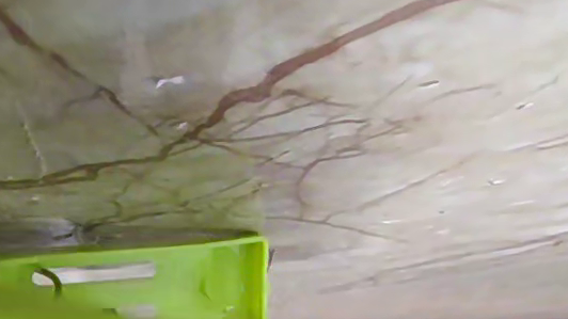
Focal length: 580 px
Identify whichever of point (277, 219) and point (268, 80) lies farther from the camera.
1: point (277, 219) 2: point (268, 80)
1
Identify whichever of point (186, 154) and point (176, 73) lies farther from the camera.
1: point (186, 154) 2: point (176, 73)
1
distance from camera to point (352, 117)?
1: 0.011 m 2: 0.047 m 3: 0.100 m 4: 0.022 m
3
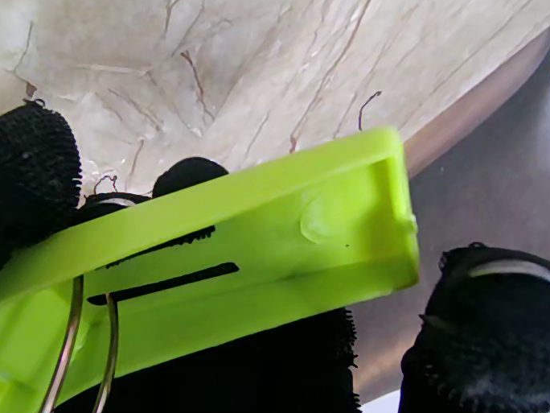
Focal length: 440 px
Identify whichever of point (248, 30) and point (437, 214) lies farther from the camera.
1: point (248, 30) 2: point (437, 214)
2
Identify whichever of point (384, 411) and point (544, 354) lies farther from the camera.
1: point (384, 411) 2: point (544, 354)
1
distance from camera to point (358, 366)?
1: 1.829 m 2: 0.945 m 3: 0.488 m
3
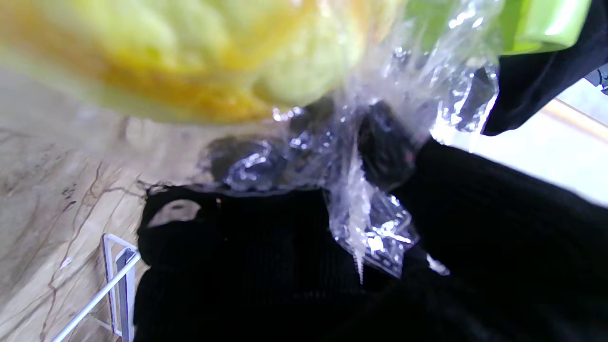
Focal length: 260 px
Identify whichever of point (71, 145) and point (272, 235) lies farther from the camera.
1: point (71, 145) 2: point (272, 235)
1
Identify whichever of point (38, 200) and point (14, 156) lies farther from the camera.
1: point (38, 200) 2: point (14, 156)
1
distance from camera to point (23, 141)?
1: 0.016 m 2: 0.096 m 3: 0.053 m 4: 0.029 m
2
